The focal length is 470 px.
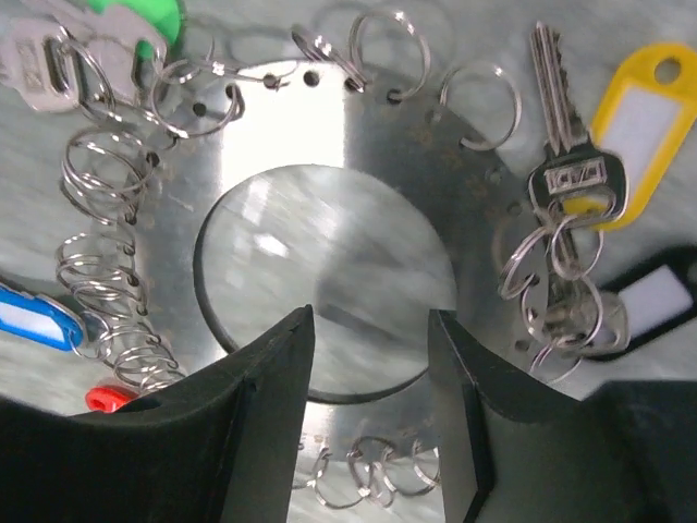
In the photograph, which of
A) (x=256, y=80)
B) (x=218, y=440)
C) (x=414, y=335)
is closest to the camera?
(x=218, y=440)

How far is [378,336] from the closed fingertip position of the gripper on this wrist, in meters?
0.013

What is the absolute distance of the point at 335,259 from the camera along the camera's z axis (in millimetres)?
151

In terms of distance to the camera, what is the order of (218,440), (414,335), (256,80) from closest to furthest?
(218,440) < (256,80) < (414,335)

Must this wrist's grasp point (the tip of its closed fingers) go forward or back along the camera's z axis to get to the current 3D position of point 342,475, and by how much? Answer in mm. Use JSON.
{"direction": "forward", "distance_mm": 40}

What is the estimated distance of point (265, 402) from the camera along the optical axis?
0.092 metres

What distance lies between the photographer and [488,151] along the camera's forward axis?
0.414 ft

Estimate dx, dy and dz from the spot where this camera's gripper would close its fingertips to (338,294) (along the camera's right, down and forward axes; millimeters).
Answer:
(-11, -7, 7)

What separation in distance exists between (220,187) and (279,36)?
1.89 inches

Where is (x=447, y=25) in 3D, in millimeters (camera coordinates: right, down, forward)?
(25, -60, 117)

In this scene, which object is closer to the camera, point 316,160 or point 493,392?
point 493,392

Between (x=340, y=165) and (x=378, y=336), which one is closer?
(x=340, y=165)

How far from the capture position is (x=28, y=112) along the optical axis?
0.504ft

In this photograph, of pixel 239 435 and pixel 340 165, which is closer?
pixel 239 435

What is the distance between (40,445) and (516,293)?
0.122m

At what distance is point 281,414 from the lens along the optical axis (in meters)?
0.106

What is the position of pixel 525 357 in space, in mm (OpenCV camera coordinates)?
(56, 31, 146)

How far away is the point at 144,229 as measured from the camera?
0.162 m

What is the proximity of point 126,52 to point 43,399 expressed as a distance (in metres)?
0.151

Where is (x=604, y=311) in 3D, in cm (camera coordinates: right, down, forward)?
(7.5, 1.5, 13.2)

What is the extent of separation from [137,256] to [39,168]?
0.041 metres

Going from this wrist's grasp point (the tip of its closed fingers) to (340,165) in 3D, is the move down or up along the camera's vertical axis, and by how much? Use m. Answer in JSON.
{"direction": "up", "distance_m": 0.046}

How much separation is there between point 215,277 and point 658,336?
14.2 cm

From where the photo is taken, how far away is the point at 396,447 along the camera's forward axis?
17.6 cm

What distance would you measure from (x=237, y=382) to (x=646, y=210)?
114 millimetres

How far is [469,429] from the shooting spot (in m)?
0.071

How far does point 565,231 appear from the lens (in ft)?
0.420
